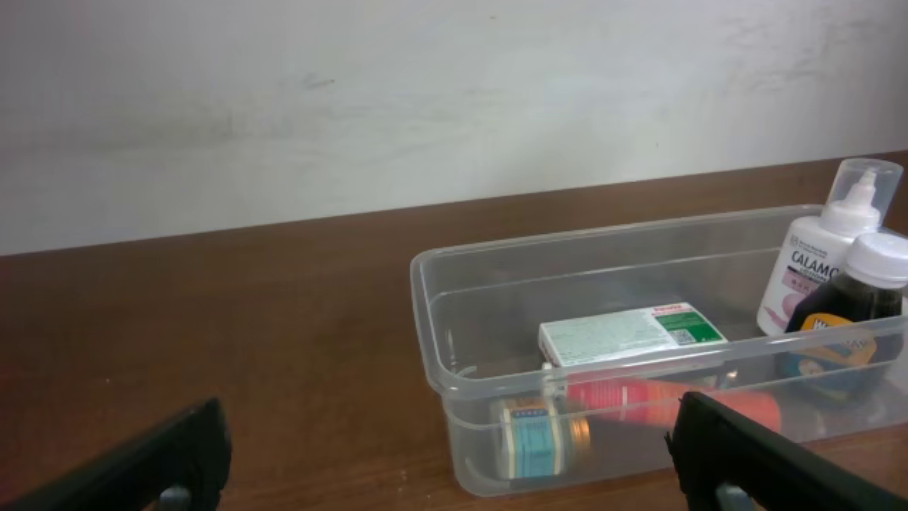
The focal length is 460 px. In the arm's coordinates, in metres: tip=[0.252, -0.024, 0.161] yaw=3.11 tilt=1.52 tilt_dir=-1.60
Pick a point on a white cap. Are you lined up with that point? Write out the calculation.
White cap: pixel (877, 253)
Going straight down, the gripper lands: below the image
Gap right in the image ≈ 0.234 m
Gap up in the image ≈ 0.156 m
Image right, in the arm's axes = (cos(yaw), sin(yaw)) = (cos(3.11), sin(3.11)) = (-1.000, 0.032)
Image up, in the arm's axes = (-sin(yaw), cos(yaw)) = (-0.032, -1.000)
Move = gap right * image right + gap up * image up = 0.234 * (-1.000, 0.032) + 0.156 * (-0.032, -1.000) = (-0.239, -0.149) m
Goal = tip + move = (0.252, -0.024) + (-0.239, -0.149) = (0.013, -0.173) m
Distance to move = sqrt((-0.239)^2 + (-0.149)^2) = 0.282 m
Lined up (within 0.02 m)? 0.282 >= 0.02, so no
